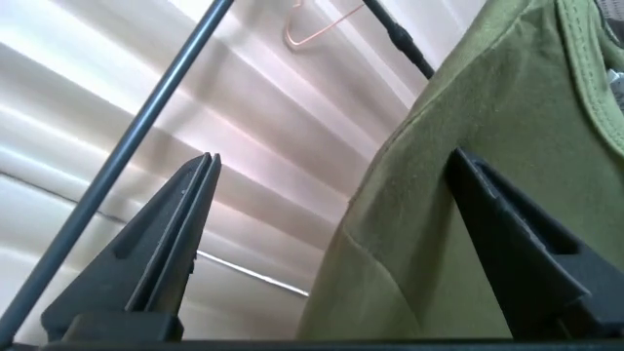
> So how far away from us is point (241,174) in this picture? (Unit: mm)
676 mm
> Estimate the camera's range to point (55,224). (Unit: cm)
53.2 cm
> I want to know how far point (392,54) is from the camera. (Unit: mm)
873 mm
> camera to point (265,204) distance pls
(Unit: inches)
28.8 in
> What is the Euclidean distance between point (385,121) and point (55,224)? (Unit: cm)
83.0 cm
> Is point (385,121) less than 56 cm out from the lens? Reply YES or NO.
NO
